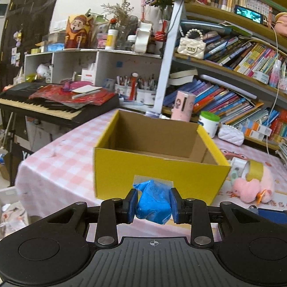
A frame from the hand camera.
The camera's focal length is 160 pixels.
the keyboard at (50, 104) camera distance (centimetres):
67
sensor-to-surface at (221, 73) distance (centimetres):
74
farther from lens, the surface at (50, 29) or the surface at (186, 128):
surface at (50, 29)
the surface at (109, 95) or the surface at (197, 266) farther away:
surface at (109, 95)
